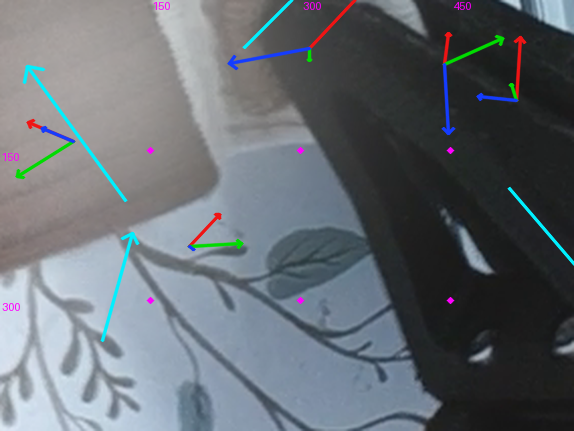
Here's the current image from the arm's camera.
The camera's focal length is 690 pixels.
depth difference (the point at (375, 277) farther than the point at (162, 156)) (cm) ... 5.5
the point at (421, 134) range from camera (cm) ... 8.9
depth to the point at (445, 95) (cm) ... 8.6
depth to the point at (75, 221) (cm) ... 9.8
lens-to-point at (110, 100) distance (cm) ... 9.4
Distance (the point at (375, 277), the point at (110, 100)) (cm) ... 8.4
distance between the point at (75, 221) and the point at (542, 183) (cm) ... 6.5
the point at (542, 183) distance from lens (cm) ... 8.1
